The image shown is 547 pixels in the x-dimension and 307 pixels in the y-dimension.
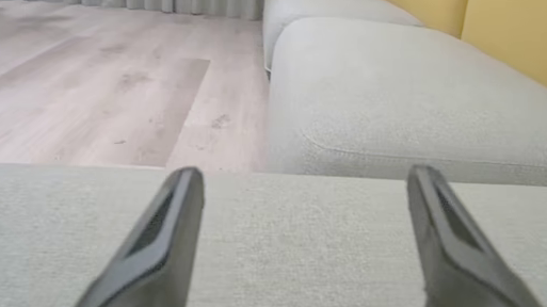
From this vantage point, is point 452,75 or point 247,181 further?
point 452,75

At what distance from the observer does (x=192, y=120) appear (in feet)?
5.468

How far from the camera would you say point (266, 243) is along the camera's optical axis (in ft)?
1.159

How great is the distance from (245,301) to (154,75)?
1.899 meters

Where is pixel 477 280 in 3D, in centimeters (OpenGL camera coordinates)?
(2.9, -1.8, -7.2)

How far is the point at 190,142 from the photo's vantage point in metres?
1.499

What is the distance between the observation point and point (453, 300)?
0.255 ft

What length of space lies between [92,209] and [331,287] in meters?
0.193

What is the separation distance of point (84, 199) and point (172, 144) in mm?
1073

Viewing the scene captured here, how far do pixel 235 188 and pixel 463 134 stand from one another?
38.2 cm

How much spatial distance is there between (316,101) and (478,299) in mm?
724

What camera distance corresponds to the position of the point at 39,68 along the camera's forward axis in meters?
2.049

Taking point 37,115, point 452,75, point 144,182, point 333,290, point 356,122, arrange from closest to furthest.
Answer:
point 333,290 < point 144,182 < point 356,122 < point 452,75 < point 37,115

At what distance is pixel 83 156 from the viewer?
1.361 m

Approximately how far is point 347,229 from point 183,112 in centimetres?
139.6

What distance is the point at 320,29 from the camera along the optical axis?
1.355 meters

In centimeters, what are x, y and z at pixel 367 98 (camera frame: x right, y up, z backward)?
(14.3, 8.4, -78.4)

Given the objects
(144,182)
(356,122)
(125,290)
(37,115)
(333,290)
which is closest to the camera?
(125,290)

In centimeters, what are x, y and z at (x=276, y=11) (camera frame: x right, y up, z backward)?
(1.4, 56.4, -205.1)

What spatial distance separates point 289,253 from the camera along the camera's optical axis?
0.344m

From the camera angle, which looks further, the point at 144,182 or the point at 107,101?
the point at 107,101

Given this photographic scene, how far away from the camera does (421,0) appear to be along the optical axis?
1.993 meters

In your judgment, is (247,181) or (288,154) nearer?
(247,181)
